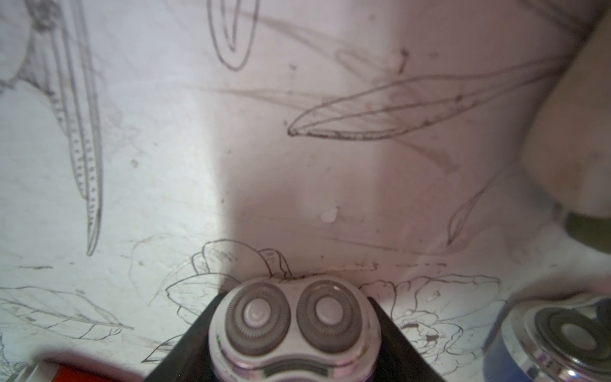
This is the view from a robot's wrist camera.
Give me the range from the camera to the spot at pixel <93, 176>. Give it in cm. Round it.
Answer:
6
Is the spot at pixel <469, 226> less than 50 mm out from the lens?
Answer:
No.
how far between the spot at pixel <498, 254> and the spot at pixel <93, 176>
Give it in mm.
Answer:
142
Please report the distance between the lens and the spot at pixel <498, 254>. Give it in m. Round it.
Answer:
0.08
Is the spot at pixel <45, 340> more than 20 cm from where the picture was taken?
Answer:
No.
